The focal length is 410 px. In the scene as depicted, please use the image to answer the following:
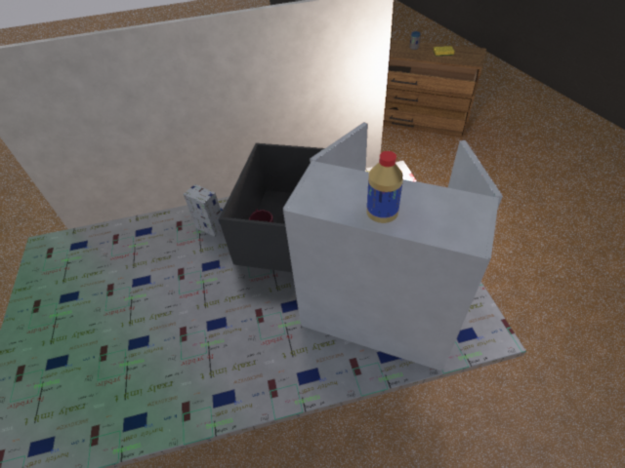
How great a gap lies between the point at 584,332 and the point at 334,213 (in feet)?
5.118

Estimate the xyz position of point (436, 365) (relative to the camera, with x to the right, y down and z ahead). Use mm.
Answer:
(325, 346, 1080)

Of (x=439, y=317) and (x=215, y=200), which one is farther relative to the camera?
(x=215, y=200)

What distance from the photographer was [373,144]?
1.938 meters

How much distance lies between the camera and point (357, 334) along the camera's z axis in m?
1.118

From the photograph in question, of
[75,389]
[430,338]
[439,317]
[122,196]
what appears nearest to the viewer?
[439,317]

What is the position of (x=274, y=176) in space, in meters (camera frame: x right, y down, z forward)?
(-0.142, -0.215, 1.545)

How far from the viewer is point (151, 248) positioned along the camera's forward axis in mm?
1442

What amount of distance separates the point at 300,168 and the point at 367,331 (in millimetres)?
668

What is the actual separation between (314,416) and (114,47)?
152.5cm

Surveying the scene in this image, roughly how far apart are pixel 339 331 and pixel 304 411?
229mm

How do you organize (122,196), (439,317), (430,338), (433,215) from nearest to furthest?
(433,215), (439,317), (430,338), (122,196)

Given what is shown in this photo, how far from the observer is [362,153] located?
3.604 ft

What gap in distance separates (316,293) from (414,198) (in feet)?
1.173

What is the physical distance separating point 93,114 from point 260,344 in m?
1.065

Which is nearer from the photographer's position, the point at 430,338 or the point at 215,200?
the point at 430,338

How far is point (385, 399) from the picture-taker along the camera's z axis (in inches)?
64.82

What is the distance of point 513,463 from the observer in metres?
1.471

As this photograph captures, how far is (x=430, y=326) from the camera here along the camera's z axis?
0.958m

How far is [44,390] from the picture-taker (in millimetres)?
1117

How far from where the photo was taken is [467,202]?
0.835 m

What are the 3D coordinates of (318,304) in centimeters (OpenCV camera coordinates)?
(1.7, 18.6, 107.7)

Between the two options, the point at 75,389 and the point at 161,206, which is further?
the point at 161,206
